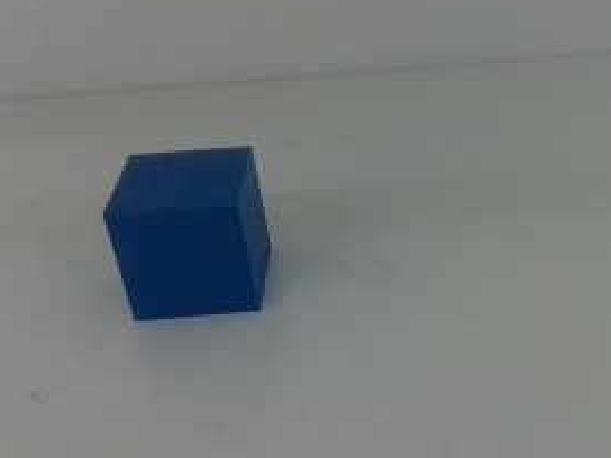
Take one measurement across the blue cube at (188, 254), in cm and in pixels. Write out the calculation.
True size ≈ 7.1 cm
Edge pixels: (180, 150), (194, 316)
Apparent size = √((194 - 180)² + (316 - 150)²) = 167 px
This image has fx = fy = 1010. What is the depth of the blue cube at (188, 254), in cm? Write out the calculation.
Distance from the camera = focal length × true size / apparent size = 1010 × 7.1 / 167 = 42.9 cm
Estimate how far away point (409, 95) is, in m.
0.599
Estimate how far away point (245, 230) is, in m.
0.396
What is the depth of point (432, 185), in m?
0.502
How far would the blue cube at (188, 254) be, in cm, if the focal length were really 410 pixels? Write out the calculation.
Distance from the camera = focal length × true size / apparent size = 410 × 7.1 / 167 = 17.4 cm
